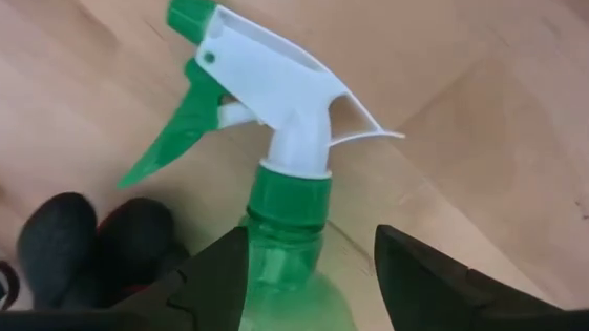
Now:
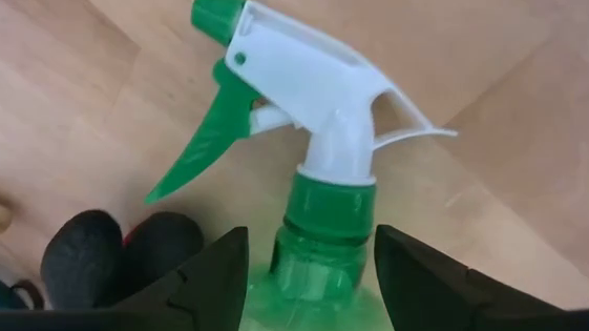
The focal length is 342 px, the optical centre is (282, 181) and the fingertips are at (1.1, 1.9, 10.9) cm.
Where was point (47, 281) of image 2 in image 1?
[23, 261]
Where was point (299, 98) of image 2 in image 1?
[264, 96]
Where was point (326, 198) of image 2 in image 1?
[285, 189]
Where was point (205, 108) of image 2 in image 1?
[177, 102]
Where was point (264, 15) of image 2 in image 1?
[233, 19]
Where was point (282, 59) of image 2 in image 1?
[249, 60]
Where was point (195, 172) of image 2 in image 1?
[168, 160]
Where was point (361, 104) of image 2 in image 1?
[320, 105]
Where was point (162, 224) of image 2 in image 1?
[136, 209]
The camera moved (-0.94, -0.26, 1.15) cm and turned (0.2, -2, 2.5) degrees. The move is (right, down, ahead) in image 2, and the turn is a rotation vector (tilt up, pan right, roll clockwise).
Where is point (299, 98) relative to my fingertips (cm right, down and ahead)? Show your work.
In image 1: (264, 96)
Lens distortion: small
Without the rotation = (264, 96) rotated by (-0.2, 2, -2.5) degrees = (272, 98)
Shift in x = 272 - 299 = -27 px
Pixels from centre = 272 - 282 = -10 px
Depth = (focal length * move right - pixels from centre * move ahead) / shift = (342 * (-0.94) - (-10) * 1.15) / (-27) = (-321.48 - (-11.5)) / (-27) = -309.98 / (-27) = 11.5 cm
Right of the camera = (x - centre x) * depth / focal length = (299 - 282) * 11.5 / 342 = 0.6 cm
Down from the camera = (y - centre y) * depth / focal length = (98 - 181) * 11.5 / 342 = -2.8 cm
From the fingertips = (right, down, depth) - fingertips = (0.6, -2.8, 11.5) - (1.1, 1.9, 10.9) = (-0.5, -4.7, 0.6) cm
Would the fingertips close on that exact spot? no
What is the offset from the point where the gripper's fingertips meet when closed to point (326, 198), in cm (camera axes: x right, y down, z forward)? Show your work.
In image 1: (285, 189)
Lens distortion: small
Without the rotation = (285, 189) rotated by (-0.2, 2, -2.5) degrees = (297, 190)
Shift in x = 297 - 326 = -29 px
Pixels from centre = 297 - 282 = 15 px
Depth = (focal length * move right - pixels from centre * move ahead) / shift = (342 * (-0.94) - 15 * 1.15) / (-29) = (-321.48 - 17.25) / (-29) = -338.73 / (-29) = 11.7 cm
Right of the camera = (x - centre x) * depth / focal length = (326 - 282) * 11.7 / 342 = 1.5 cm
Down from the camera = (y - centre y) * depth / focal length = (198 - 181) * 11.7 / 342 = 0.6 cm
From the fingertips = (right, down, depth) - fingertips = (1.5, 0.6, 11.7) - (1.1, 1.9, 10.9) = (0.4, -1.3, 0.8) cm
Would the fingertips close on that exact spot? maybe
